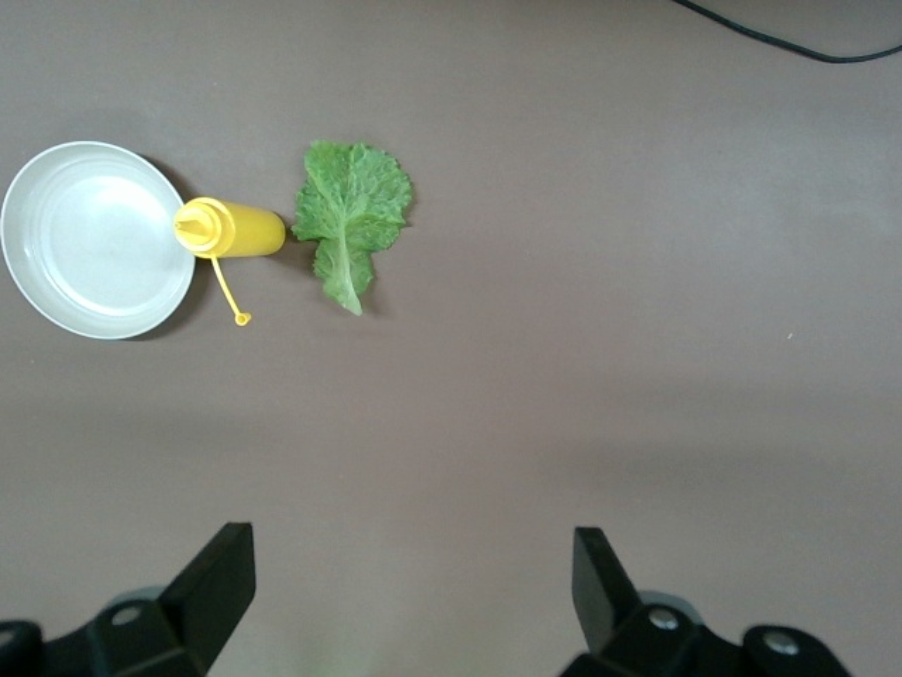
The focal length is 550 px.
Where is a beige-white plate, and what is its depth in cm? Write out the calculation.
Location: (97, 240)
Opposite edges: (97, 143), (97, 337)
Size in pixels = 337 − 143 = 194 px
Physical size ≈ 19.8 cm
Depth = focal length × physical size / size in pixels = 550 × 19.8 / 194 = 56.1 cm
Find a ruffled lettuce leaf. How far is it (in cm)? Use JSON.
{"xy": [354, 212], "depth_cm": 54.3}
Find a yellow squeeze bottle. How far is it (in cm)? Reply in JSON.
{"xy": [233, 230], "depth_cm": 44.0}
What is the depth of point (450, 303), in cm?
58.0
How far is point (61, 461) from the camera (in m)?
0.621
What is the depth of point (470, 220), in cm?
56.4
